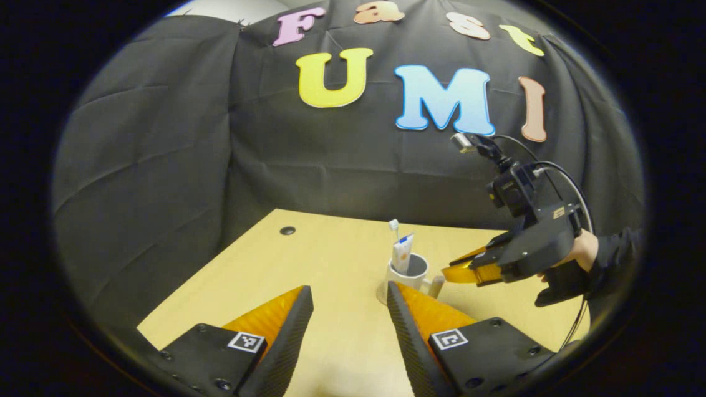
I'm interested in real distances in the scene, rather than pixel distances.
the spot at pixel column 428, row 272 distance from the spot at pixel column 332, row 233: 14.0 inches.
depth to the spot at pixel column 484, row 188: 30.7 inches.
the spot at pixel column 328, row 268 depth from viewpoint: 19.5 inches.
est. distance the spot at pixel column 328, row 268 to the spot at pixel column 277, row 283: 5.7 inches.
